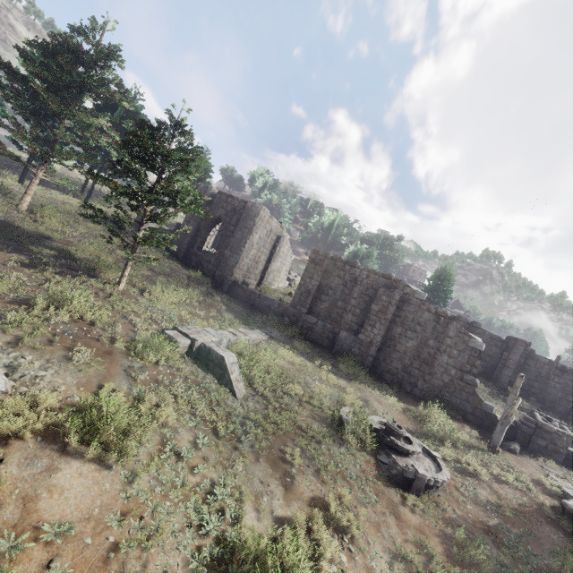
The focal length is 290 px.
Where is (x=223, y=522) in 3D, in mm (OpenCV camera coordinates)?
(-1232, 4603, 5590)

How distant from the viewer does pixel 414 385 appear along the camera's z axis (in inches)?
644

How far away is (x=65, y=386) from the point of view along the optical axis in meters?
6.28

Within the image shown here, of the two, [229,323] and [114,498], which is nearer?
[114,498]

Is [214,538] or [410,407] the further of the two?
[410,407]

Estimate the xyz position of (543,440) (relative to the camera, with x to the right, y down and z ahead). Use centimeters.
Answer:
(1225, 735, 1363)

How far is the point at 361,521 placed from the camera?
6.99 m

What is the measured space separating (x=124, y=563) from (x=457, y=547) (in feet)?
26.5

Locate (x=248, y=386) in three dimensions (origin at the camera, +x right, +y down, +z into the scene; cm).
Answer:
(-142, 372, 1069)

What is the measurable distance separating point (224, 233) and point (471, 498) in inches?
781

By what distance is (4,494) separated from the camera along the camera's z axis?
4176 mm

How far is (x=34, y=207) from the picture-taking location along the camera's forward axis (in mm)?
18016

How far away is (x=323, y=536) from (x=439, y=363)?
1280 cm

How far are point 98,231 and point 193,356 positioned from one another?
45.6 feet

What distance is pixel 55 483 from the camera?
458cm

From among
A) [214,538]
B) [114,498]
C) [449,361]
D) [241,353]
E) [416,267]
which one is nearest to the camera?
[114,498]

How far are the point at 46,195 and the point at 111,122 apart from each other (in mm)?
9833

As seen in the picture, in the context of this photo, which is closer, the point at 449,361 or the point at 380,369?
the point at 449,361

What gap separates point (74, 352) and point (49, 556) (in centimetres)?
445

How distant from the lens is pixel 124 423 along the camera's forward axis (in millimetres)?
5773

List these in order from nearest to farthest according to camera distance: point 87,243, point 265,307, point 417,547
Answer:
1. point 417,547
2. point 87,243
3. point 265,307

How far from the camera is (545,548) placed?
8.34 metres

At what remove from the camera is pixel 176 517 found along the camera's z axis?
16.8 ft
